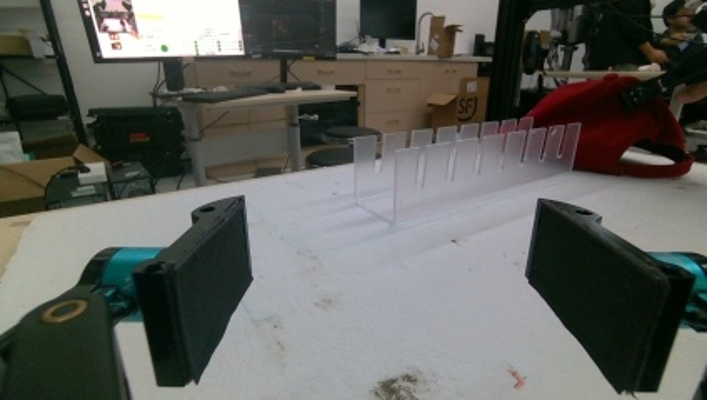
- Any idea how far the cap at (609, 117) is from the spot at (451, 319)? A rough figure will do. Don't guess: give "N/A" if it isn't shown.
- 0.42 m
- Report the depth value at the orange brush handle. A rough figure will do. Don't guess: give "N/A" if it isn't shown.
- N/A
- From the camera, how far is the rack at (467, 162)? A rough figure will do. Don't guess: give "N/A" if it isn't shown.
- 0.36 m
